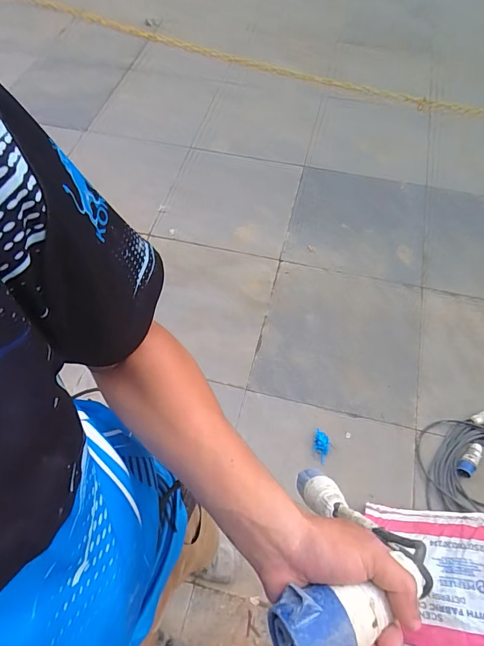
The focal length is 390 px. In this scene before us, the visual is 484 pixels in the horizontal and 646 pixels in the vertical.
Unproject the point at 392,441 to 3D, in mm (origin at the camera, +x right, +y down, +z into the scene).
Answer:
(487, 380, 1254)

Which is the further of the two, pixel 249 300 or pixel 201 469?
pixel 249 300

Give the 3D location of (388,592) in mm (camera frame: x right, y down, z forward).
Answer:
(102, 187, 272)

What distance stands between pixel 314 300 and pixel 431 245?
0.550 m

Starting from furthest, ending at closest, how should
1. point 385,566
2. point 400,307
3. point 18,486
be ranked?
point 400,307 → point 385,566 → point 18,486

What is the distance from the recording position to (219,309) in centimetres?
149.9

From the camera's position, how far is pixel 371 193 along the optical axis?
1672mm

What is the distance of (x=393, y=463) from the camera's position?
1.220m

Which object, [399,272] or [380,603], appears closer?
[380,603]

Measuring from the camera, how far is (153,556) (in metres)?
0.424

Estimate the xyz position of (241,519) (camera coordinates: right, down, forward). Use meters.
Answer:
(0.000, 0.151, 0.303)

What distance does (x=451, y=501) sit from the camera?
115.1 cm

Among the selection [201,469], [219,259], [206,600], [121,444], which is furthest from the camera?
[219,259]

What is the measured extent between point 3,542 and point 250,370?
1.203 metres

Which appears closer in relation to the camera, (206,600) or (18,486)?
(18,486)

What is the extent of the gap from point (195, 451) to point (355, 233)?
58.13 inches

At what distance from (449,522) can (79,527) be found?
1072mm

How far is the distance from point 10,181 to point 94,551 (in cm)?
24.7

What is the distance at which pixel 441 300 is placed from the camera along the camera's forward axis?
4.733 feet

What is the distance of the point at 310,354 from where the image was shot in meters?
1.423

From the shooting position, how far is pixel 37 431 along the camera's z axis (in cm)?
19.8

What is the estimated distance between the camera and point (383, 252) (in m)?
1.554

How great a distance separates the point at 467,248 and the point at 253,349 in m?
0.964
